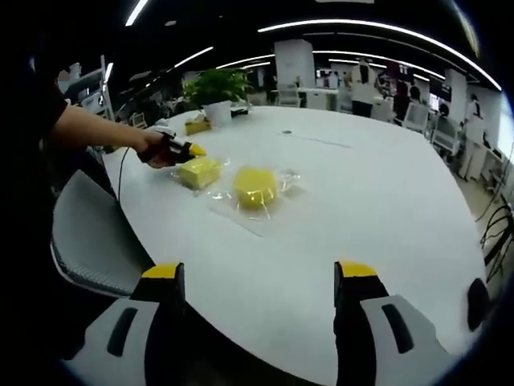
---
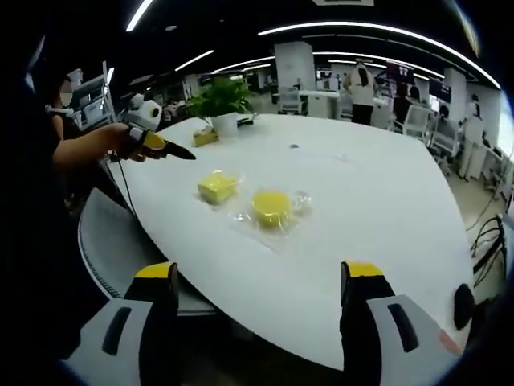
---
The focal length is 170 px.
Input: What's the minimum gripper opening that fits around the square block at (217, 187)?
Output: 10.4 centimetres.
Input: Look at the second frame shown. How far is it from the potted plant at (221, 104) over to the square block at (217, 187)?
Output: 57.3 centimetres.
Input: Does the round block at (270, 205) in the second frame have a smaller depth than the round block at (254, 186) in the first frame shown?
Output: No.
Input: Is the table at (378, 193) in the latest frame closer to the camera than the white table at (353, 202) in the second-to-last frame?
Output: No.
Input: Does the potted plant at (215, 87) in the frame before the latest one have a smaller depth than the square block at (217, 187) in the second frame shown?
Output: No.
